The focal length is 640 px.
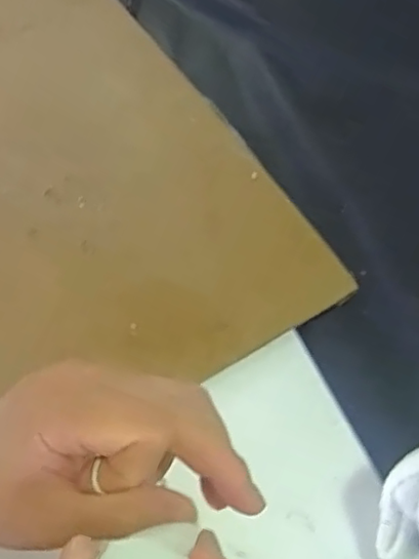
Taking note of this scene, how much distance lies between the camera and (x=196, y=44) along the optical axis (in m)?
0.68

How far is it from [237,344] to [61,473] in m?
0.26

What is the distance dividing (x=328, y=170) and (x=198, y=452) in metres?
0.40

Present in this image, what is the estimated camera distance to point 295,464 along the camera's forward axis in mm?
429

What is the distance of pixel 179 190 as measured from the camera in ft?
1.86

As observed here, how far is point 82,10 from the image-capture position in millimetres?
701

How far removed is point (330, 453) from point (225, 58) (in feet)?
1.35

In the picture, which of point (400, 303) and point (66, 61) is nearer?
point (400, 303)

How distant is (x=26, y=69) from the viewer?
66.9cm

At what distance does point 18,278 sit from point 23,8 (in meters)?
0.33

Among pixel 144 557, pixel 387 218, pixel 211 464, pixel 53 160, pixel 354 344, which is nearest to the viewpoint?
pixel 144 557

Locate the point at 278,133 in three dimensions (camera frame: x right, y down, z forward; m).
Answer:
(0.066, -0.131, 0.612)

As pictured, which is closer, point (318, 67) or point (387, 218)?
point (387, 218)

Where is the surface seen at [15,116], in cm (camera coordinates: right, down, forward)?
(-17.0, -14.1, 63.6)

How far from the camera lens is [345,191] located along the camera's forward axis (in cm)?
56.6

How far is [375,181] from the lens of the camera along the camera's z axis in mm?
571

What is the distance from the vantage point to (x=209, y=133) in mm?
600

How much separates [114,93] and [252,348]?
11.63 inches

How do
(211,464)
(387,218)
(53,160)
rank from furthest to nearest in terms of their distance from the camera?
(53,160) → (387,218) → (211,464)

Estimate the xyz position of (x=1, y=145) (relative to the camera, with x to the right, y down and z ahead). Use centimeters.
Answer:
(-17.9, -11.3, 61.8)

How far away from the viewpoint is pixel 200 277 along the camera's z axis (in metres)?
0.52

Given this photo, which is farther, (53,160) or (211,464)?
(53,160)

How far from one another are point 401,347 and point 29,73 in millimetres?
437
